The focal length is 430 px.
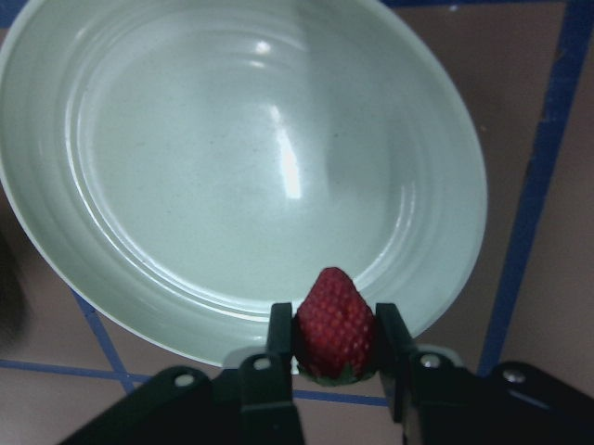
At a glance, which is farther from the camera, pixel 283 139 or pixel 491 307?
pixel 491 307

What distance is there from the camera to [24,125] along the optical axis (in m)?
0.172

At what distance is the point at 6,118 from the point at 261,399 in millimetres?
152

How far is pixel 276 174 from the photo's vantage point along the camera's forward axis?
0.184 meters

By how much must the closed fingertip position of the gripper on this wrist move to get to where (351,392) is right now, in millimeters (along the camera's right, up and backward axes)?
(18, -70, -117)

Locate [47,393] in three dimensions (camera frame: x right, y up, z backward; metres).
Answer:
(-0.201, -0.135, -0.339)

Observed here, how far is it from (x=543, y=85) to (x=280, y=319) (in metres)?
0.121

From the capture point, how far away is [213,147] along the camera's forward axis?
0.180 meters

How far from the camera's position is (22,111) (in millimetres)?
168

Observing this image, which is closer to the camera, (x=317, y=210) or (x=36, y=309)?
(x=317, y=210)

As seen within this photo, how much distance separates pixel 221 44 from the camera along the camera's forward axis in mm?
153

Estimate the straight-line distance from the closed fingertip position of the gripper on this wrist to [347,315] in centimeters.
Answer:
2.6

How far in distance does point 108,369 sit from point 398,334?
0.251 m

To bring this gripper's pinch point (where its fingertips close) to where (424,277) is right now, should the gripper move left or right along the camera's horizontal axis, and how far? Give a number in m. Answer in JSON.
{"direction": "right", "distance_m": 0.041}

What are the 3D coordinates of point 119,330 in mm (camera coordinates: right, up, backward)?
(-117, -69, -274)

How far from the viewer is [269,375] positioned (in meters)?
0.106

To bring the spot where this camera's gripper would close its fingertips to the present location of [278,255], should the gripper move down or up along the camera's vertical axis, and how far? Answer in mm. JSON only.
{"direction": "up", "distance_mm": 22}

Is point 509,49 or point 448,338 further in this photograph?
point 448,338

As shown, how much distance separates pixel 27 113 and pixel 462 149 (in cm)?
16.5

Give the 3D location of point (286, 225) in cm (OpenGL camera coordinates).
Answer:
(-0.8, -0.2, -19.8)

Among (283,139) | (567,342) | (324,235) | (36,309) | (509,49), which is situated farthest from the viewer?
(36,309)

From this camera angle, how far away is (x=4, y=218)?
9.11 inches

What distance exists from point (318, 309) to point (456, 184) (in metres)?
0.070

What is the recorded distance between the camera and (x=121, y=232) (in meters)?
0.212

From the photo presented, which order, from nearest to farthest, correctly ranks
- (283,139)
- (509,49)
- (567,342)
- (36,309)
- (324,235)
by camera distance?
(509,49) → (283,139) → (324,235) → (567,342) → (36,309)

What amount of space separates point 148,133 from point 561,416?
0.168m

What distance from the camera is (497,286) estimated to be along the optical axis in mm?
206
